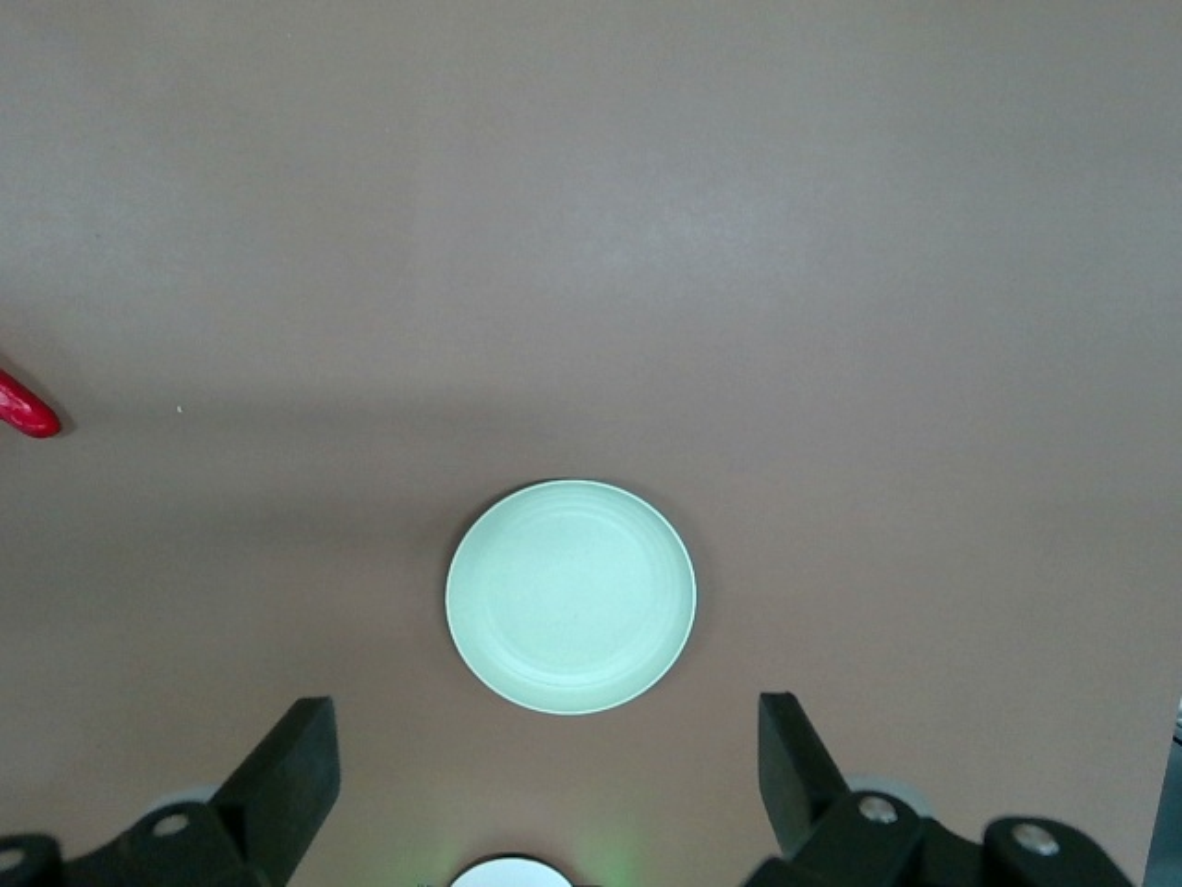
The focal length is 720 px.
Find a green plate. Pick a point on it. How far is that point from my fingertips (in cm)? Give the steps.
Where the fingertips would meet: pixel (548, 706), depth ≈ 16.4 cm
Green plate: pixel (571, 595), depth ≈ 65.8 cm
Ahead = object depth - fingertip depth = 65.8 - 16.4 = 49.4 cm
Right of the fingertips ≈ -1.1 cm
Down from the fingertips ≈ 7.8 cm
Distance = sqrt(ahead^2 + right^2 + down^2) = sqrt(49.4^2 + (-1.1)^2 + 7.8^2) = 50.0 cm
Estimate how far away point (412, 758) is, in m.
0.694
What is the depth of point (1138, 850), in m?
0.751
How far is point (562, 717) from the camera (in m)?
0.691
